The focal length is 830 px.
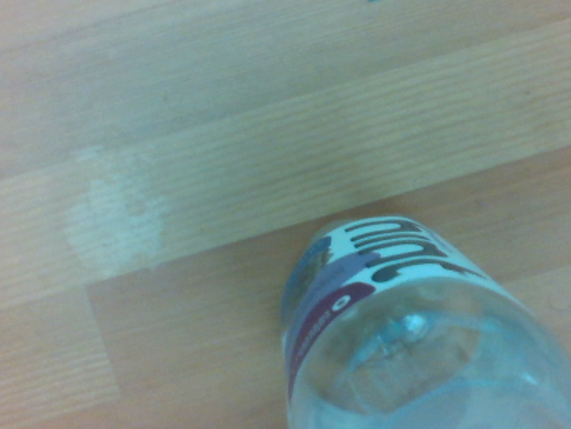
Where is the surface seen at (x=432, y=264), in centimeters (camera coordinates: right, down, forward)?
(3.6, 1.2, 20.3)

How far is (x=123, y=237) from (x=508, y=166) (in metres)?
0.14

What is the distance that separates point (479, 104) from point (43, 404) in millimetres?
190

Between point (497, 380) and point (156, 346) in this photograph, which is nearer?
point (497, 380)

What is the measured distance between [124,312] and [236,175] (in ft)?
0.21

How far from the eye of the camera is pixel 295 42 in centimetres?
29.3

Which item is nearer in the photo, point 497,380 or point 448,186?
point 497,380

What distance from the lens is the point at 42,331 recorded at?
11.94 inches

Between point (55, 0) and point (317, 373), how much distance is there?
175 mm

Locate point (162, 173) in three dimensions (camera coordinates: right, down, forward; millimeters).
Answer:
(-44, -15, 297)

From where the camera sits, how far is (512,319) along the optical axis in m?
0.18

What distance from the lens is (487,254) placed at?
0.30m

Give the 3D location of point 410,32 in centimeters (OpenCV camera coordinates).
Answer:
(4.4, -6.5, 29.4)

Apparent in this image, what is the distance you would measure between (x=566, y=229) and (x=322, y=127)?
9.8 centimetres

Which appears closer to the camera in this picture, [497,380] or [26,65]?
[497,380]

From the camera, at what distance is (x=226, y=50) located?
29.3cm

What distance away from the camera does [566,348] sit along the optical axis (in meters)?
0.31

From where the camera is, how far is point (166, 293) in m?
0.30

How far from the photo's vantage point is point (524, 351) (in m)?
0.17

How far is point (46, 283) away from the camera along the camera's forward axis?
0.988 ft

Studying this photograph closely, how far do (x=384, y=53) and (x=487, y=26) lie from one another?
38mm
